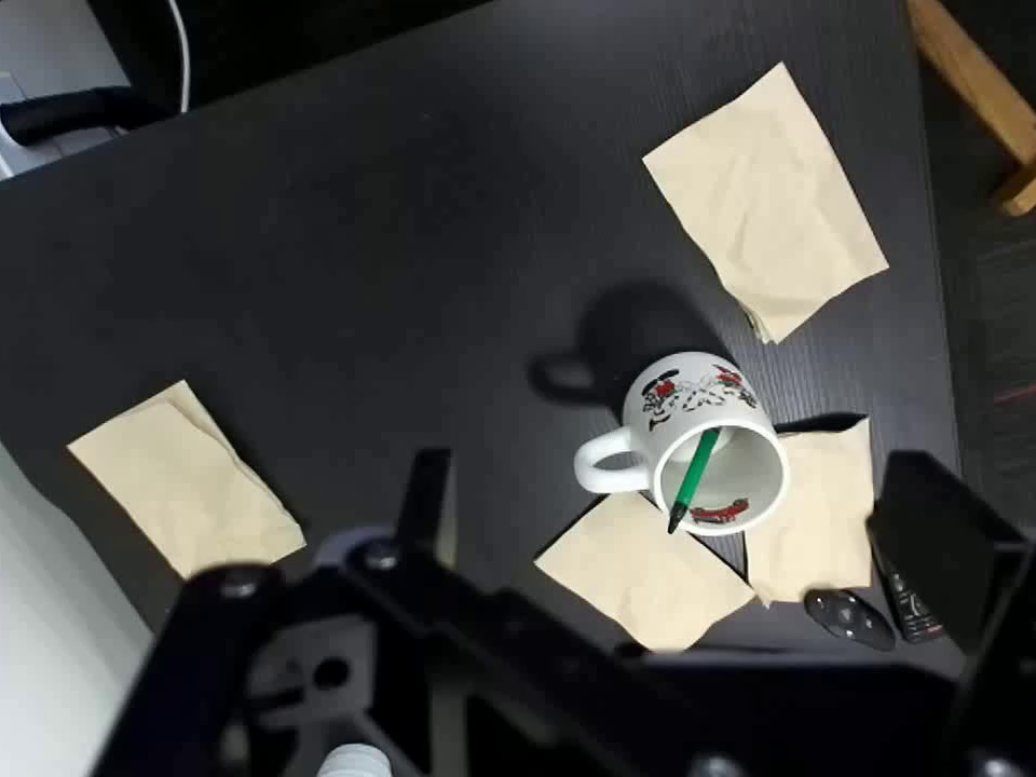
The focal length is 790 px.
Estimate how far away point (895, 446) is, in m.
0.628
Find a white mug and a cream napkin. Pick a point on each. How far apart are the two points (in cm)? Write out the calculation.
White mug: at (690, 395), depth ≈ 52.8 cm
Cream napkin: at (748, 174), depth ≈ 53.3 cm
Difference across the image ≈ 15.4 cm
Depth difference = 53.3 - 52.8 = 0.5 cm
Total distance = √(difference across the image² + depth difference²) = √(15.4² + 0.5²) = 15.4 cm
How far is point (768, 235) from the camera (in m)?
0.552
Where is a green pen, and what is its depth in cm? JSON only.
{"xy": [705, 438], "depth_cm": 55.1}
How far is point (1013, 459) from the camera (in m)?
1.677
